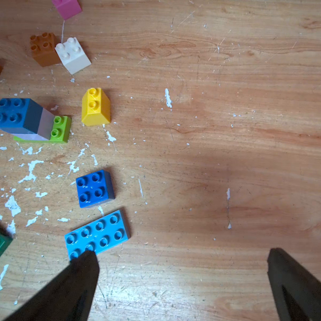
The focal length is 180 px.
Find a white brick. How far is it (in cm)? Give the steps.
Pixel: (73, 56)
Edges: (61, 62), (82, 49)
Size in pixels = sqrt((82 - 61)^2 + (62 - 49)^2) = 25 px
Real size: about 3.2 cm
Distance from the camera = focal length * real size / size in pixels = 180 * 3.2 / 25 = 23.0 cm
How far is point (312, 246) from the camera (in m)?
0.199
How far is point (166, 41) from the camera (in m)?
0.270
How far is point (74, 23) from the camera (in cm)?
28.1
